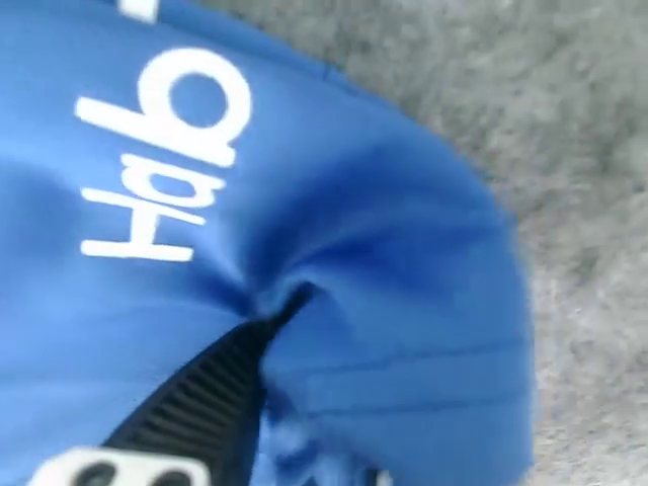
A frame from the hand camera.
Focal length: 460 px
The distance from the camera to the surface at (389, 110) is 7.8 centimetres.
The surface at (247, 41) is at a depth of 7.0 centimetres.
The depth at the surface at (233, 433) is 8.6 centimetres.
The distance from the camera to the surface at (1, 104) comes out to 7.6 centimetres.
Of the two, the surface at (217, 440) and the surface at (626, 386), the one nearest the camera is the surface at (217, 440).
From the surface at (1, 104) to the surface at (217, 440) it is 6.9 centimetres.
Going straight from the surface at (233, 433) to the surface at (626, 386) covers 11.6 centimetres.
